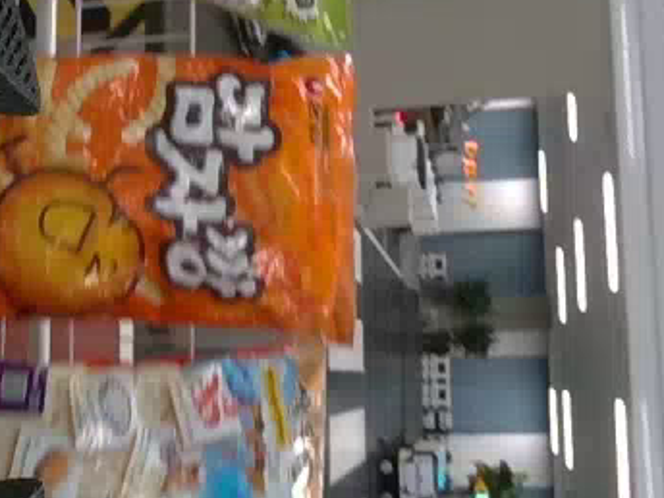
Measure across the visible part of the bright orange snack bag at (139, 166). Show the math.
Actual size ≈ 13.8 cm
Edges: (138, 317), (141, 54)
Apparent size = √((141 - 138)² + (317 - 54)²) = 263 px
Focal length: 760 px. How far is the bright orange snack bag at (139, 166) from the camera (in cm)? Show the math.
Distance from the camera = focal length · actual size / apparent size = 760 · 13.8 / 263 = 39.9 cm
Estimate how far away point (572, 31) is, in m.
1.892
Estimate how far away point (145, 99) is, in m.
0.393
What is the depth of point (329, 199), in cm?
41.4
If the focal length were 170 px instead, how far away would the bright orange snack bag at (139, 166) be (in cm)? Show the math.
Distance from the camera = focal length · actual size / apparent size = 170 · 13.8 / 263 = 8.9 cm
